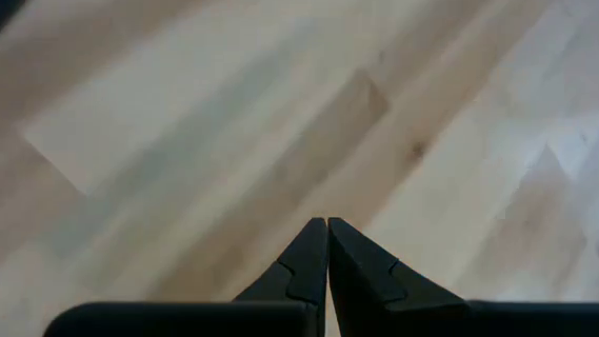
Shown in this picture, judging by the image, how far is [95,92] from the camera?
0.180 metres

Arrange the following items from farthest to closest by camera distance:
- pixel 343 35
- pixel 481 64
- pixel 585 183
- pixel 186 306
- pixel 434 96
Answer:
pixel 585 183
pixel 481 64
pixel 434 96
pixel 343 35
pixel 186 306

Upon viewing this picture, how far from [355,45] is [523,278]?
0.789 ft

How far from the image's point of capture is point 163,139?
0.190 metres

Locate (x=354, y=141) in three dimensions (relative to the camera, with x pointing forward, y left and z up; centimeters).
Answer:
(23.8, -3.8, 1.9)

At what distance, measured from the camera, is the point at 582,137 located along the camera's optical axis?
1.124 feet

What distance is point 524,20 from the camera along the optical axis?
32.8cm

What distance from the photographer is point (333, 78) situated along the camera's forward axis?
23.8 cm

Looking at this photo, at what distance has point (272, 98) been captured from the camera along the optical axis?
0.218 metres

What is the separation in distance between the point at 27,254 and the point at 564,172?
421 mm

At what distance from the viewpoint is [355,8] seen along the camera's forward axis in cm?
25.2

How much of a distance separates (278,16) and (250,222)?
13.6 cm

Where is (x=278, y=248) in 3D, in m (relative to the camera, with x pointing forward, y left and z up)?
(0.208, 0.013, -0.049)

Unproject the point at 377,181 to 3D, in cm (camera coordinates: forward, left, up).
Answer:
(24.2, -5.5, -0.9)

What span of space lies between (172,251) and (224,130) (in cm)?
7.5

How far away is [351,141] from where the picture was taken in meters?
0.238

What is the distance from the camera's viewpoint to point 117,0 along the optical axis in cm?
18.9

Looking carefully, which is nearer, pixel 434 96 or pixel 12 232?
pixel 12 232

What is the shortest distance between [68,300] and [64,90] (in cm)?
10.6

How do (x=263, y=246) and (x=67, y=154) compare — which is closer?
(x=67, y=154)

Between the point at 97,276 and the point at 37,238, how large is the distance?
3.3 cm

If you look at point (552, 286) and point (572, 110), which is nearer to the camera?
point (552, 286)

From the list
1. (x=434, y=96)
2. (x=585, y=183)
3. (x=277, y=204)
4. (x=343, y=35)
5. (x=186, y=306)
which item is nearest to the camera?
(x=186, y=306)
